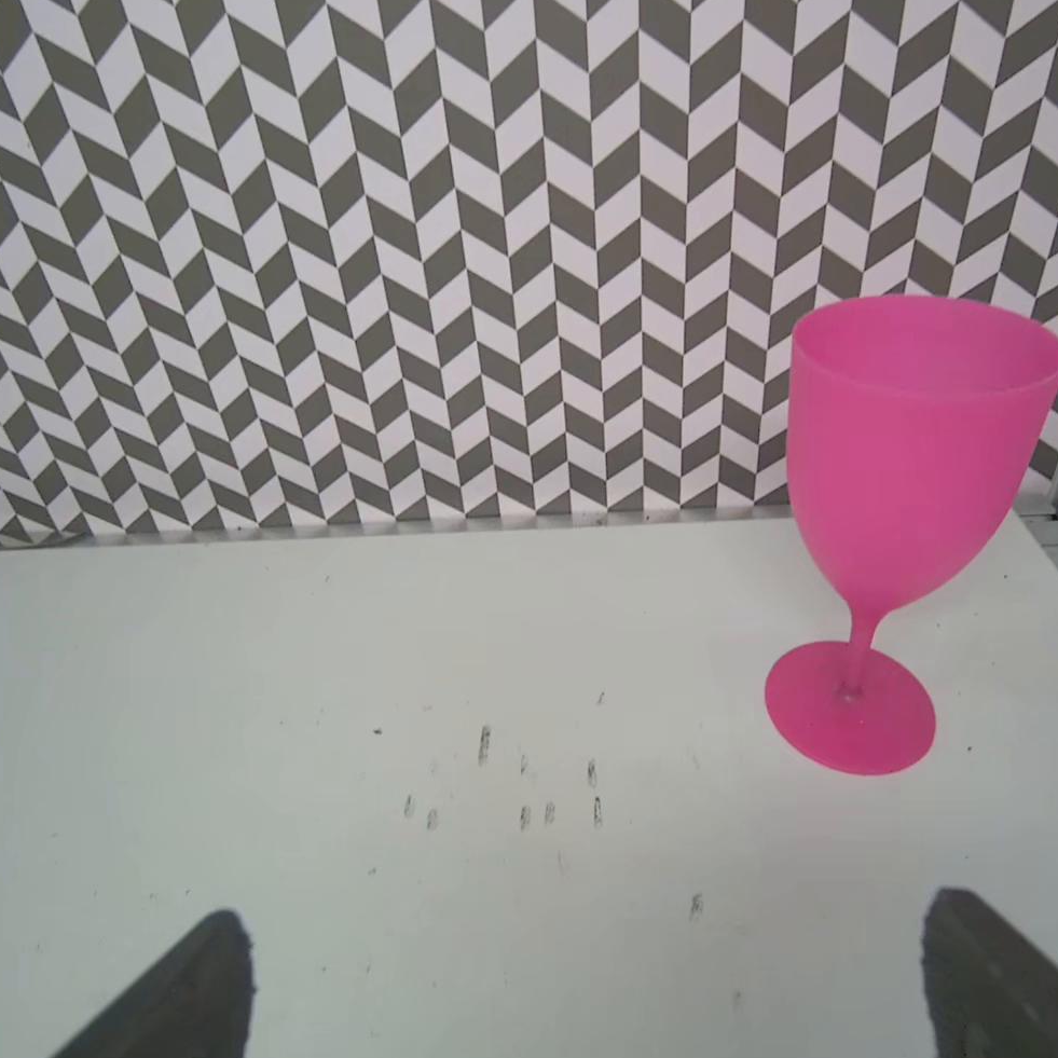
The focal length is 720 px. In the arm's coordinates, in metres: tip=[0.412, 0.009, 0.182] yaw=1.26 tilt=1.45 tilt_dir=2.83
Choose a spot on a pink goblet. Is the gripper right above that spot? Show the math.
Pink goblet: pixel (895, 498)
Going straight down, the gripper lands: below the image
Gap right in the image ≈ 0.120 m
Gap up in the image ≈ 0.151 m
Image right, in the arm's axes = (cos(yaw), sin(yaw)) = (cos(1.26), sin(1.26)) = (0.306, 0.952)
Image up, in the arm's axes = (-sin(yaw), cos(yaw)) = (-0.952, 0.306)
Move = gap right × image right + gap up × image up = 0.120 × (0.306, 0.952) + 0.151 × (-0.952, 0.306) = (-0.107, 0.160) m
New position = tip + move = (0.412, 0.009) + (-0.107, 0.160) = (0.305, 0.169) m
Length of the move = √((-0.107)² + 0.160²) = 0.192 m
Lined up (within 0.02 m)? 0.192 ≥ 0.02, so no
